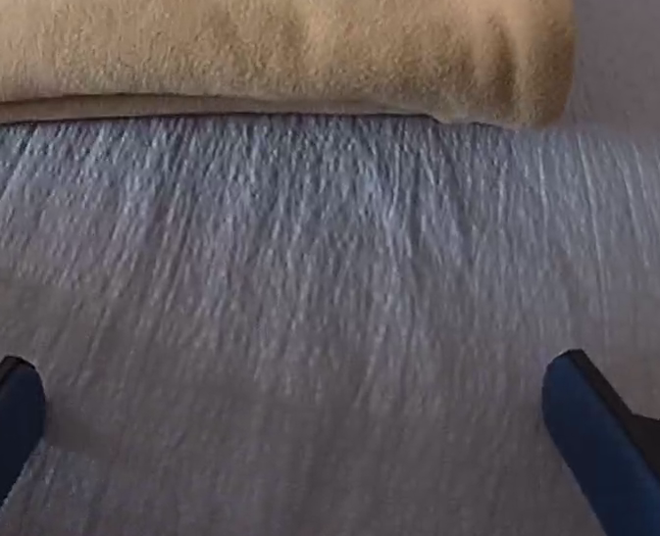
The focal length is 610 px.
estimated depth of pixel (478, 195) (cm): 13.4
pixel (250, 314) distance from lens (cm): 11.6
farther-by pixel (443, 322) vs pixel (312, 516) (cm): 2.0
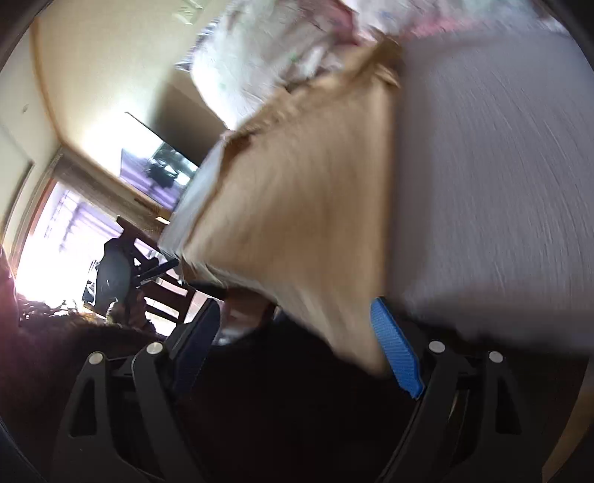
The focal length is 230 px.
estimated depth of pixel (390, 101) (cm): 21.7
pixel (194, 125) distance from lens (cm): 96.2
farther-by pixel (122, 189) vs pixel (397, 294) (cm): 224.0
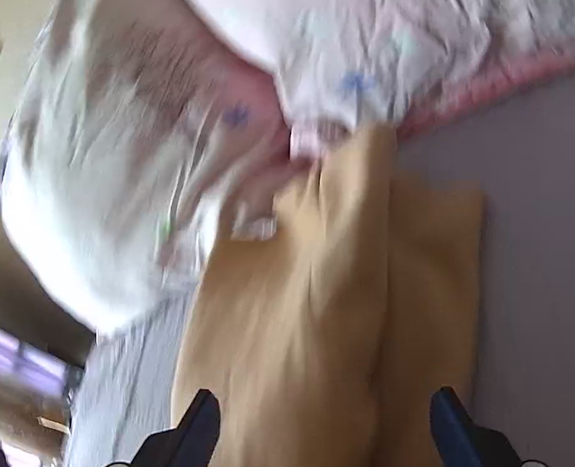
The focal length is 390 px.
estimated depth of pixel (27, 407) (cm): 229.8
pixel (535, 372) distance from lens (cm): 12.9
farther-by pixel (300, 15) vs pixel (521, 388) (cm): 9.4
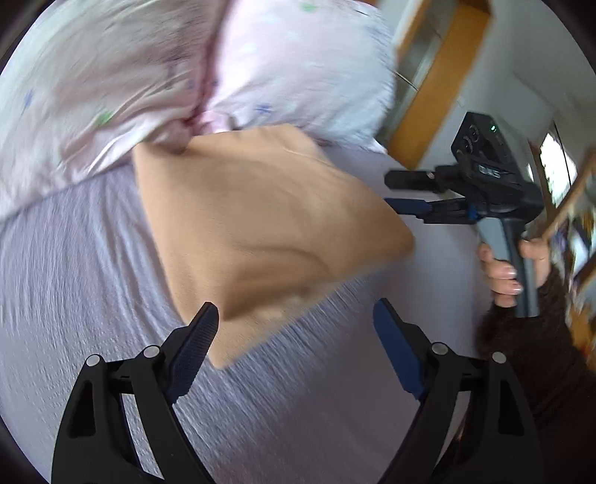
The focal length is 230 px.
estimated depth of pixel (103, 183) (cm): 20.3
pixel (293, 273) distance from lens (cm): 15.7
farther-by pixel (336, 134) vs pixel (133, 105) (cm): 27.3
